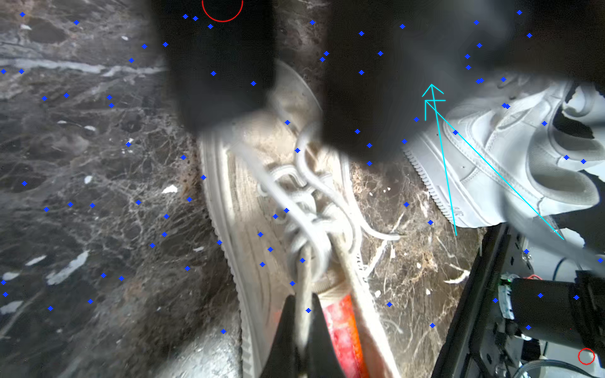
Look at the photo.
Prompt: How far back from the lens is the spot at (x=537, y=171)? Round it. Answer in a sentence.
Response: Along the camera's viewing axis, the spot at (x=537, y=171) is 0.20 meters out.

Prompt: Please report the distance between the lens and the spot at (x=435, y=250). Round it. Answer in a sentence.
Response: Along the camera's viewing axis, the spot at (x=435, y=250) is 0.25 meters out.

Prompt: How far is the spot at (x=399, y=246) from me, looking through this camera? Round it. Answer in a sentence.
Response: Looking through the camera, the spot at (x=399, y=246) is about 0.22 meters away.

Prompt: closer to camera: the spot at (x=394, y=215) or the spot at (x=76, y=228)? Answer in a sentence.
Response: Of the spot at (x=394, y=215) and the spot at (x=76, y=228), nearest the camera position is the spot at (x=76, y=228).

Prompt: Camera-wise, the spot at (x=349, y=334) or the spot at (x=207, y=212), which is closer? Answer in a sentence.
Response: Of the spot at (x=349, y=334) and the spot at (x=207, y=212), the one in front from the camera's view is the spot at (x=349, y=334).

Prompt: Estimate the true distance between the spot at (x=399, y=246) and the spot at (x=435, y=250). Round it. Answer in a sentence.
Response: The distance of the spot at (x=399, y=246) from the spot at (x=435, y=250) is about 0.06 meters.

